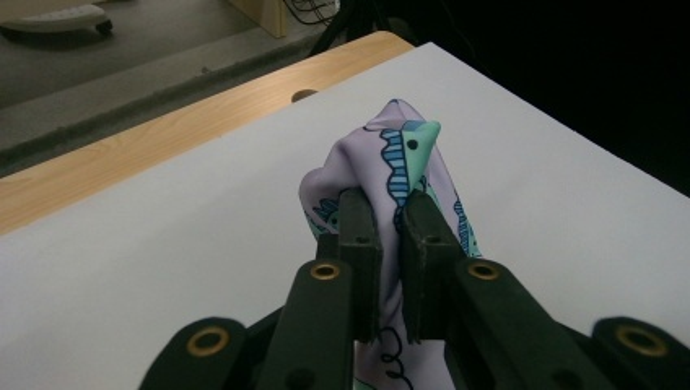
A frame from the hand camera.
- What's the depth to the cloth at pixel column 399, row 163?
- 4.3 inches
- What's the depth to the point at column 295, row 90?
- 20.3 inches
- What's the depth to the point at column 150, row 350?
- 10.8 inches
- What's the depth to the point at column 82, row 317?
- 11.1 inches
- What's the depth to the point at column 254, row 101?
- 19.3 inches
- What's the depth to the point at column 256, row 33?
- 65.0 inches
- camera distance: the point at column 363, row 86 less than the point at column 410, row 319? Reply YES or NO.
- NO
